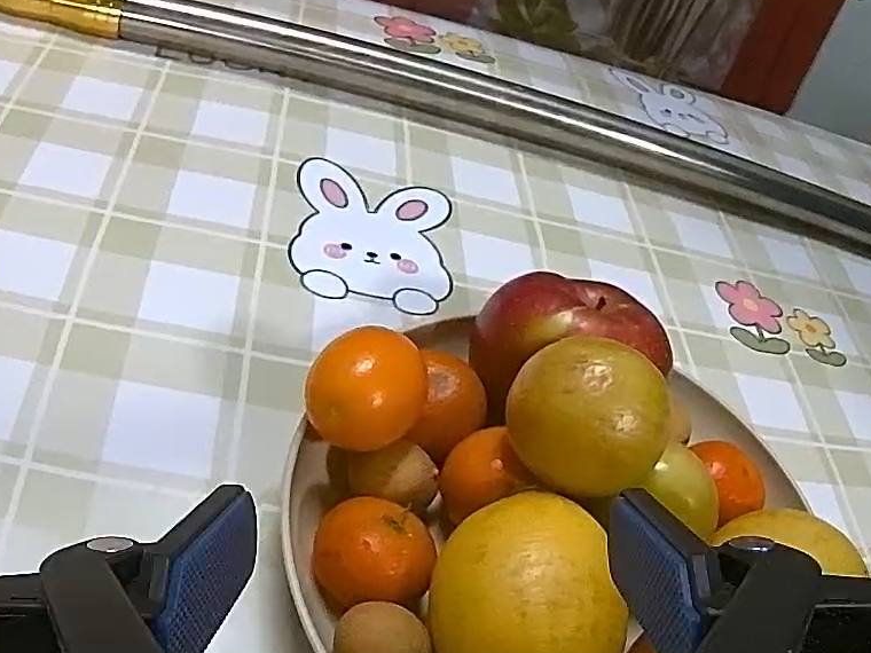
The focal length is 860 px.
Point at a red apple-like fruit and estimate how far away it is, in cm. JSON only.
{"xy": [543, 308], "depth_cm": 27.3}
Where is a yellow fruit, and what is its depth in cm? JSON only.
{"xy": [531, 619], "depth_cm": 19.3}
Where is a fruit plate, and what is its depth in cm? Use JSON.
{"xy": [307, 495], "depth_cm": 23.8}
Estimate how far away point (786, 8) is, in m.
0.81
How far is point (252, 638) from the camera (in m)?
0.22
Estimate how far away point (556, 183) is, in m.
0.45
